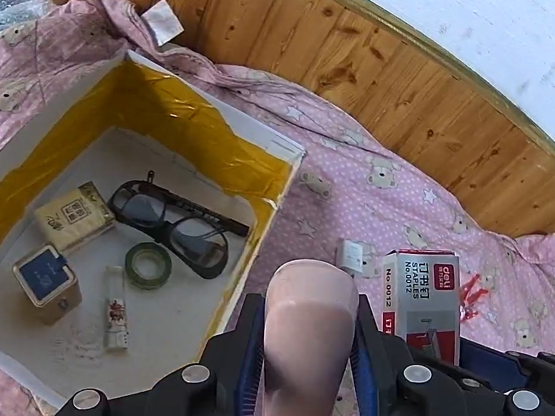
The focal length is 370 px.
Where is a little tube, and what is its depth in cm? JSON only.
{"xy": [310, 296], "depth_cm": 8.8}
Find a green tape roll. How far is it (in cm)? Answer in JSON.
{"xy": [148, 248], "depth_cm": 35.0}
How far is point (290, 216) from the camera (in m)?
0.47
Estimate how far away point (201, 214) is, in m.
0.40
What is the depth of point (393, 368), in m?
0.08
